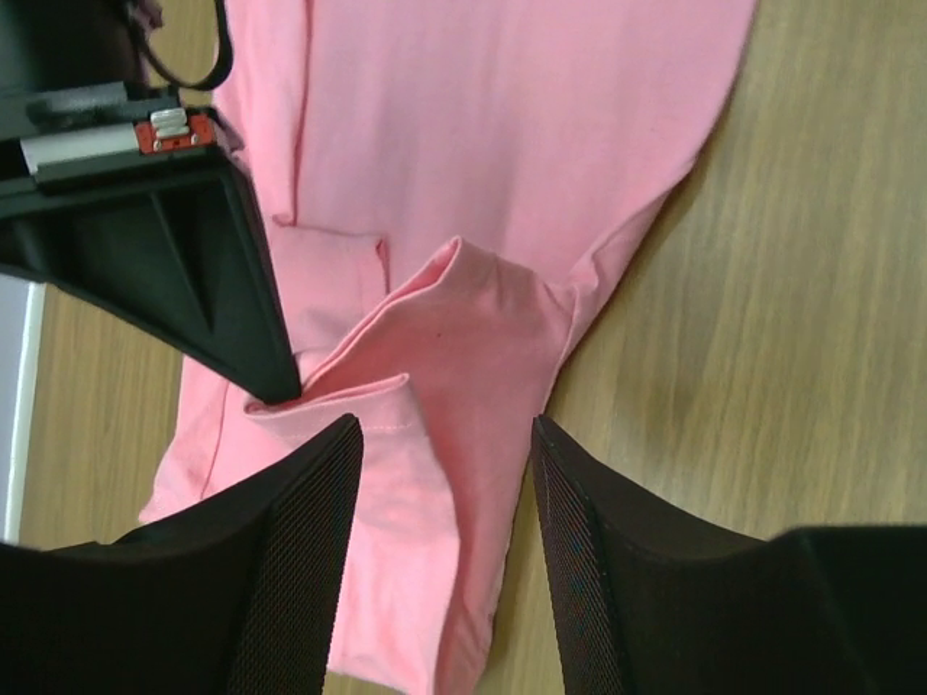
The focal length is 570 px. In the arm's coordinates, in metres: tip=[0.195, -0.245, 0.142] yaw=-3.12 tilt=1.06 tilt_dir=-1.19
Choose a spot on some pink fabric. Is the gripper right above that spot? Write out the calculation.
Pink fabric: at (513, 136)
Spot straight below the gripper: (606, 405)
Gap right in the image ≈ -0.042 m
Gap up in the image ≈ 0.135 m
Image right, in the arm's axes = (cos(yaw), sin(yaw)) = (cos(-3.12), sin(-3.12)) = (-1.000, -0.022)
Image up, in the arm's axes = (-sin(yaw), cos(yaw)) = (0.022, -1.000)
Move = gap right × image right + gap up × image up = -0.042 × (-1.000, -0.022) + 0.135 × (0.022, -1.000) = (0.045, -0.134) m
Target = tip + move = (0.195, -0.245) + (0.045, -0.134) = (0.240, -0.379) m
Distance to move = √(0.045² + (-0.134)²) = 0.141 m
Lined up (within 0.02 m)? 0.141 ≥ 0.02, so no
